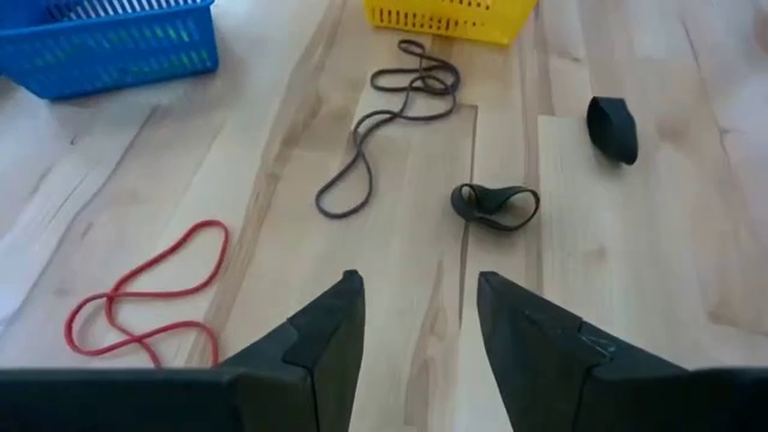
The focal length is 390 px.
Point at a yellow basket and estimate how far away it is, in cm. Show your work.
Position in the image: (481, 19)
Opposite edges: (371, 22), (525, 22)
Apparent size = 525 - 371 = 154 px
True size ~ 12.5 cm
Distance from the camera = focal length * true size / apparent size = 390 * 12.5 / 154 = 31.7 cm
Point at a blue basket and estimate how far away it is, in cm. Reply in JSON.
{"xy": [84, 47], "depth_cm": 24.9}
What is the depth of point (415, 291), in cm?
21.0
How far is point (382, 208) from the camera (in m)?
0.24
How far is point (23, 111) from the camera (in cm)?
27.2
